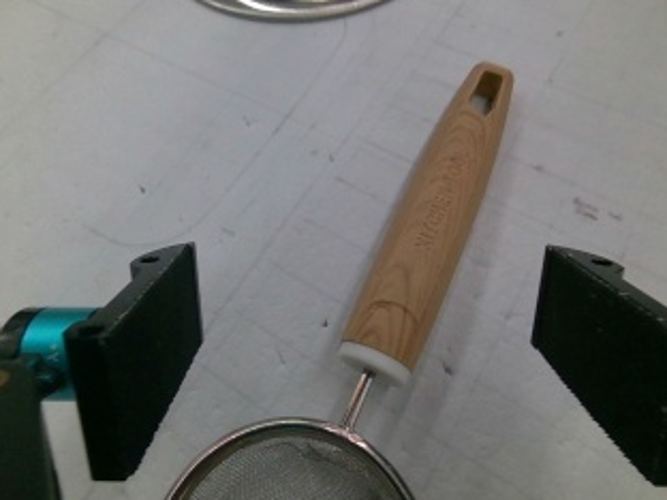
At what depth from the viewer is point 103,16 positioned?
21.2 cm

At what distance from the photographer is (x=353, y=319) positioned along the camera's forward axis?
12.9 cm

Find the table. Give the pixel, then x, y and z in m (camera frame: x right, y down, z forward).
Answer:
(30, 110), at (-0.127, -0.059, 0.190)

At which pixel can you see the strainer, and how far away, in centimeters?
(409,274), 13.1 centimeters

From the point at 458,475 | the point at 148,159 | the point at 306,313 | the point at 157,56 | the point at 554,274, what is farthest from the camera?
the point at 157,56

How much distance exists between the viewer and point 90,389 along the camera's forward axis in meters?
0.066

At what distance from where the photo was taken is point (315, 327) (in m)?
0.146

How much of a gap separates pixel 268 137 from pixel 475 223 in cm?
8.3

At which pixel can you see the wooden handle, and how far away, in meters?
[437,210], 0.141 meters

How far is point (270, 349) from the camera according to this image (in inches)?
5.64

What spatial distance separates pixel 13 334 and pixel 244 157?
0.371ft

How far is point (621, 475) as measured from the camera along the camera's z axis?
0.410ft

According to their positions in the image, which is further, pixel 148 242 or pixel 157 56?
pixel 157 56

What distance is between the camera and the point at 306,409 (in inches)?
5.33

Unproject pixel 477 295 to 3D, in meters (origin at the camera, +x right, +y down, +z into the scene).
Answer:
(0.046, 0.015, 0.148)

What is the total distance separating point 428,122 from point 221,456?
0.134m

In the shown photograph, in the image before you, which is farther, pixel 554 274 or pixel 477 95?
pixel 477 95

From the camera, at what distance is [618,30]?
0.192 meters

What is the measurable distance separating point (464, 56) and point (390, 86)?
0.035 meters

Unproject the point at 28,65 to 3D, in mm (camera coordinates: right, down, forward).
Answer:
(-135, -82, 201)
